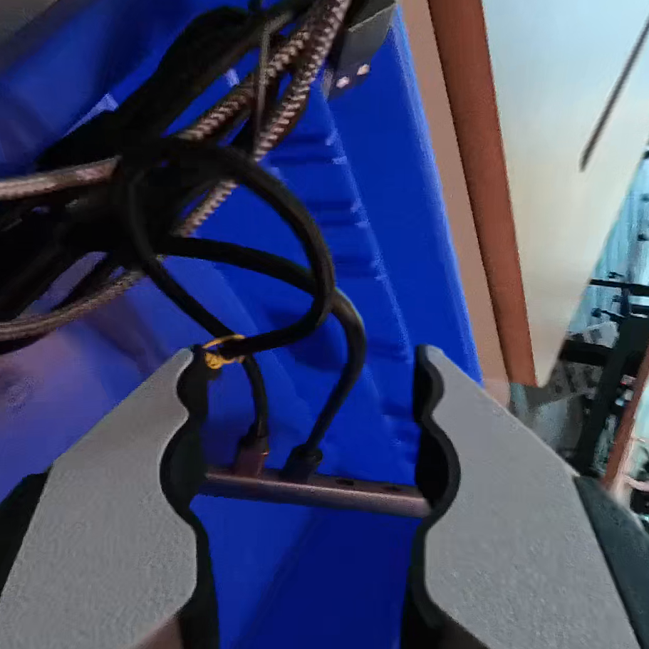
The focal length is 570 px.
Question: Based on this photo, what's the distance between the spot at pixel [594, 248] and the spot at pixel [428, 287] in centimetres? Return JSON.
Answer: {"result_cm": 55.8}

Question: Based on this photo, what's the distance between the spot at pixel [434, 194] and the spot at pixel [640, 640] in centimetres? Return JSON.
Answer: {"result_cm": 13.4}

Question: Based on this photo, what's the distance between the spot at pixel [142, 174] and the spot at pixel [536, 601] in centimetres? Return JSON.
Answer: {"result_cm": 10.7}

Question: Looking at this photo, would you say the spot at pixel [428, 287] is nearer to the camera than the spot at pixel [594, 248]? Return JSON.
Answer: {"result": true}

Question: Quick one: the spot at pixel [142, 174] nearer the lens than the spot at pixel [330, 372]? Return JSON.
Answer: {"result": true}

